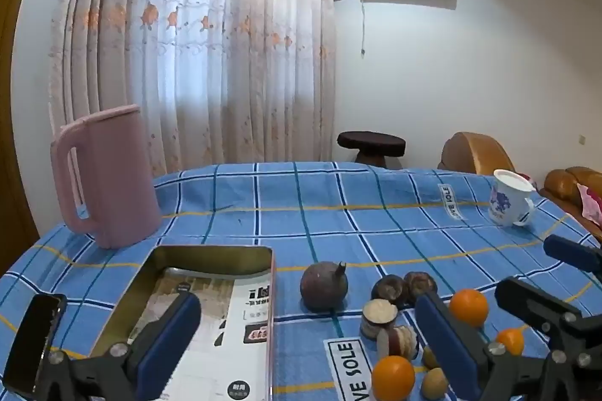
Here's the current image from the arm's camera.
**Question:** Need depth of the dark round fruit at (325,279) from the camera.
[a] 35.7 centimetres [b] 24.5 centimetres [c] 52.0 centimetres
**Answer:** [b] 24.5 centimetres

**Question:** Does the dark round fruit at (325,279) measure wider than 2 centimetres across?
[a] Yes [b] No
**Answer:** [a] Yes

**Question:** Report the depth value at the orange at (393,376).
[a] 31.4 centimetres [b] 15.7 centimetres
**Answer:** [b] 15.7 centimetres

